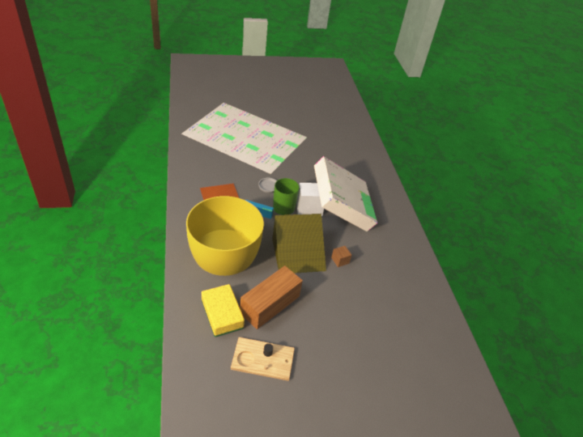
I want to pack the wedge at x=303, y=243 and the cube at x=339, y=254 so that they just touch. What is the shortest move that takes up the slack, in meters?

0.021

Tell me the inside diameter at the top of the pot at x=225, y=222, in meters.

0.158

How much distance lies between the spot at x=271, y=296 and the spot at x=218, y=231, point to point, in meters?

0.254

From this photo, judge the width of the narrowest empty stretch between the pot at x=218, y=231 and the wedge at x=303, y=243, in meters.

0.034

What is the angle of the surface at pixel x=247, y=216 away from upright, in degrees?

5

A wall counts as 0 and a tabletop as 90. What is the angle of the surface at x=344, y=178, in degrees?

57

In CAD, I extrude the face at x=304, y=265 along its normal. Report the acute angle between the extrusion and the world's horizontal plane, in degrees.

54

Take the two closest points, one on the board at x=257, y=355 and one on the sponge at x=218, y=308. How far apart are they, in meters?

0.018

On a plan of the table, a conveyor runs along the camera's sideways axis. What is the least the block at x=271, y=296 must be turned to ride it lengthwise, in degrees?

46

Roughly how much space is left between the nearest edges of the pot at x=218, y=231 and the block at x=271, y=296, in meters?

0.066

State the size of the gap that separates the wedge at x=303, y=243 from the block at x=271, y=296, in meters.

0.021

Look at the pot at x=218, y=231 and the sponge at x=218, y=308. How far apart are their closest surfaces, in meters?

0.038

